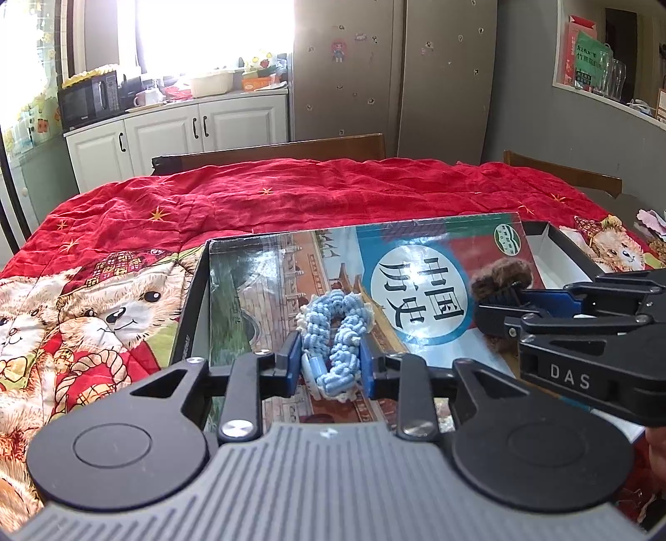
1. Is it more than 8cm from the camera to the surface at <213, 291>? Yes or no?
Yes
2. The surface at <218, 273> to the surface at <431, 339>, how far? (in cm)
Approx. 14.5cm
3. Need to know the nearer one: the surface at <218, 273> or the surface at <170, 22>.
The surface at <218, 273>
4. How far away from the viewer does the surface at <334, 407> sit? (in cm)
Approx. 14.7cm
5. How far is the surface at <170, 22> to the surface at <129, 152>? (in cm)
Approx. 93.2cm
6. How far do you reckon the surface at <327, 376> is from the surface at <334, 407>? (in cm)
Approx. 3.1cm
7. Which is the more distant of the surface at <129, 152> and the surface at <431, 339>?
The surface at <129, 152>
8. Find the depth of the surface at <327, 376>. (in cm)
Approx. 12.9cm
